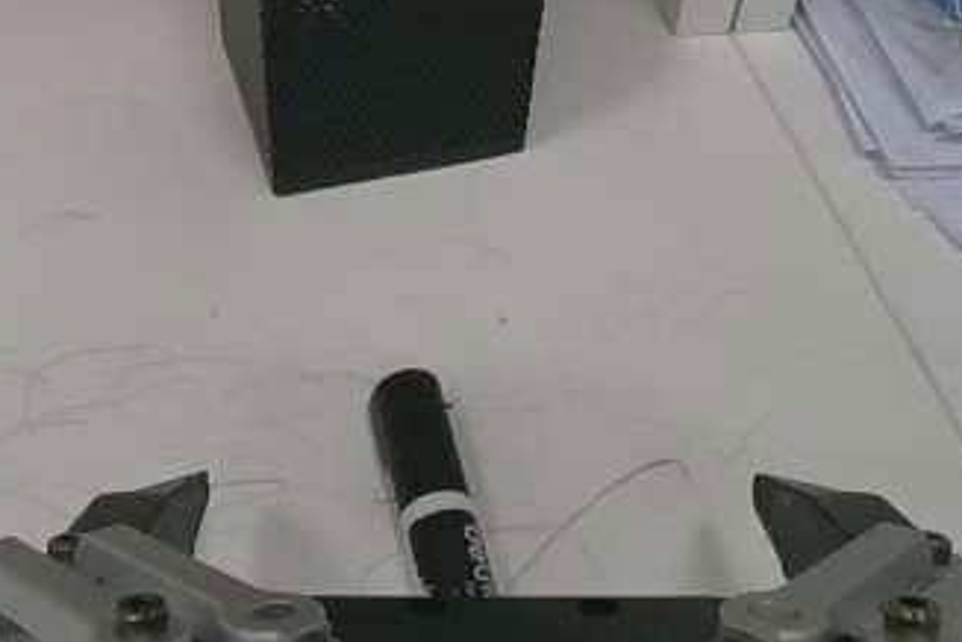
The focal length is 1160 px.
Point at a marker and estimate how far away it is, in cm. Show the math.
Location: (419, 452)
Opposite edges: (392, 500), (463, 479)
Span in the image = √((463 − 392)² + (500 − 479)²) = 74 px
Physical span ≈ 1.5 cm
Distance from the camera = focal length × physical span / span in the image = 1160 × 1.5 / 74 = 23.5 cm
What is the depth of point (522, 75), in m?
0.302
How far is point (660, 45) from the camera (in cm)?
36.2
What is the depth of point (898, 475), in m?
0.255
